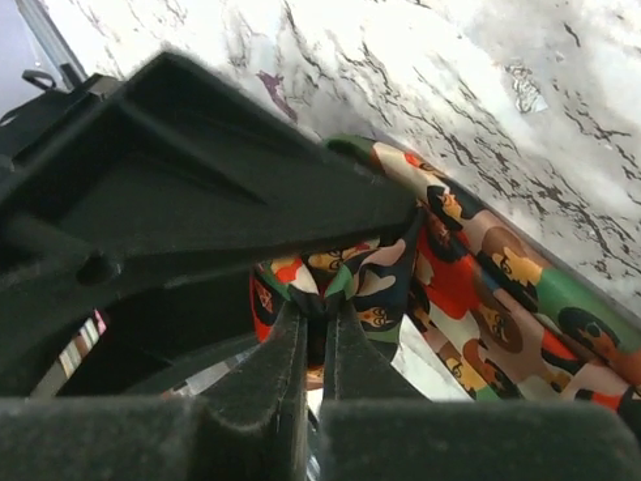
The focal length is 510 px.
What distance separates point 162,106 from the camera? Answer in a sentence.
Point 162,106 sits 0.146m from the camera.
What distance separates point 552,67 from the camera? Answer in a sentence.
Point 552,67 sits 0.097m from the camera.
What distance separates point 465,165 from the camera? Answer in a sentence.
Point 465,165 sits 0.128m from the camera.
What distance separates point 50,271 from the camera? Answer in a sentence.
Point 50,271 sits 0.107m from the camera.
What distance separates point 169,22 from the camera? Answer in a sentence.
Point 169,22 sits 0.260m from the camera.
